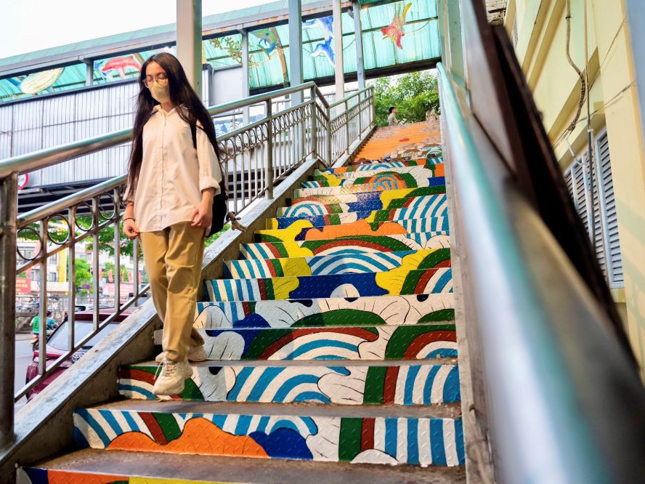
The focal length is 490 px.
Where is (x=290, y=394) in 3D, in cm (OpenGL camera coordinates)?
(-13, -62, -198)

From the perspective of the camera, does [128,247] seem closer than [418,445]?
No

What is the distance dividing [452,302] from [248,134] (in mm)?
2360

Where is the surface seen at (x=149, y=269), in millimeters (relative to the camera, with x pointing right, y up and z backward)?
(-762, -120, -2139)

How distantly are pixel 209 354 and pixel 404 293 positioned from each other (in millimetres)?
1039

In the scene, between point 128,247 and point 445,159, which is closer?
point 445,159

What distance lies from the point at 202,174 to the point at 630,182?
5.52ft

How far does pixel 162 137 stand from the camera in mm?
2134

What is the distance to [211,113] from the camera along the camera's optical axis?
10.3 ft

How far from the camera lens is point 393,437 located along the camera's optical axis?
1.61 metres

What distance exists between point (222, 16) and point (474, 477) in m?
16.9

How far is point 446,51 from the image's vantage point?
299 cm

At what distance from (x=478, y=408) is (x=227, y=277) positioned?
252cm

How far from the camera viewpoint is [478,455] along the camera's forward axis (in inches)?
30.9

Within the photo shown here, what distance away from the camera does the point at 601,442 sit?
0.20 meters

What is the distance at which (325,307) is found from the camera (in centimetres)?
244

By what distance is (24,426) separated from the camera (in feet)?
5.98

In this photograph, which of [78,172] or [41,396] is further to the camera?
[78,172]

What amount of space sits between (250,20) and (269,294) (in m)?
12.8

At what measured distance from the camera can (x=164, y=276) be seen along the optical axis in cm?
215

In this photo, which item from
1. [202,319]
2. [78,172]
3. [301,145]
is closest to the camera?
[202,319]

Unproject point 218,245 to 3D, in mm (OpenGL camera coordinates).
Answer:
(-685, -22, -3220)

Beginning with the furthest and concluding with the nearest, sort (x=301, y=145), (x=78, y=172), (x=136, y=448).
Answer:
(x=78, y=172) > (x=301, y=145) > (x=136, y=448)
